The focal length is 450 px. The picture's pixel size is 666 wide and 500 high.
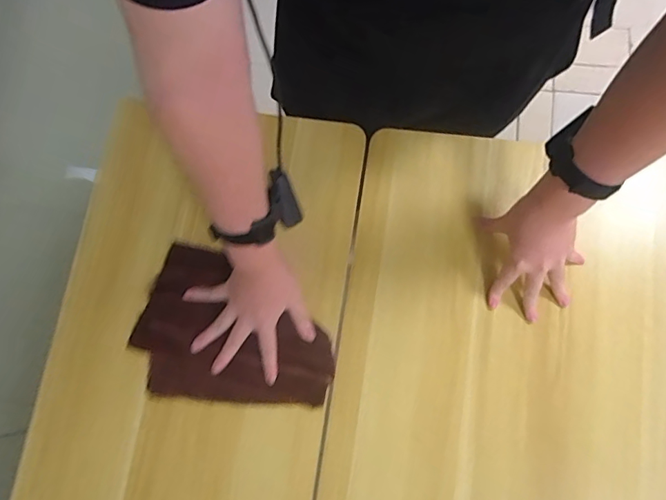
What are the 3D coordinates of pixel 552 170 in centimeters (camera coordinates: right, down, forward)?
(25.0, -9.1, 52.1)

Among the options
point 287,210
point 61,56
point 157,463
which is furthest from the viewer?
point 61,56

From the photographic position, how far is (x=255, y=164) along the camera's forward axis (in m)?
0.476

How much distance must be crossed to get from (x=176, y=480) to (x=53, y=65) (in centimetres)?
104.9

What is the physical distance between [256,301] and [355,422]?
0.216 m

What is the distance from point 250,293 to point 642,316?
540 millimetres

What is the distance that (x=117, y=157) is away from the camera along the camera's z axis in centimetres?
69.5

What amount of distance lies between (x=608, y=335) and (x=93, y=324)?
739 mm

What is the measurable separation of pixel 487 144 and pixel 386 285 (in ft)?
0.887

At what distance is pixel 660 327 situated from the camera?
635mm

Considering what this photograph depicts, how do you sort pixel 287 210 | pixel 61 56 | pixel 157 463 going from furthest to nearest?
pixel 61 56 → pixel 157 463 → pixel 287 210

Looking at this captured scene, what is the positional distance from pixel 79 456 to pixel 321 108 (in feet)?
2.043

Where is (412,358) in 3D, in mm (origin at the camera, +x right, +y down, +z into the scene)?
(112, 153, 642)

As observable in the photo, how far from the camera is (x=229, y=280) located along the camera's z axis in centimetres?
62.8

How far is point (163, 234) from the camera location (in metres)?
0.685

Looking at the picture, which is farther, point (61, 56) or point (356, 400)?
point (61, 56)

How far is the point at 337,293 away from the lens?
0.655 meters

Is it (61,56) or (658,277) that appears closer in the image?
(658,277)

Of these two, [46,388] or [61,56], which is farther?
[61,56]

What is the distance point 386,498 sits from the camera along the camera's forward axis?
0.600 meters

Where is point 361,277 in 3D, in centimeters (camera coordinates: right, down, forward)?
(4.3, 4.0, 66.8)

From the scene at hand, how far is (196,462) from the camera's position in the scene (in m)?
0.620

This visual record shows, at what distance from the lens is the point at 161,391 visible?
0.633 metres
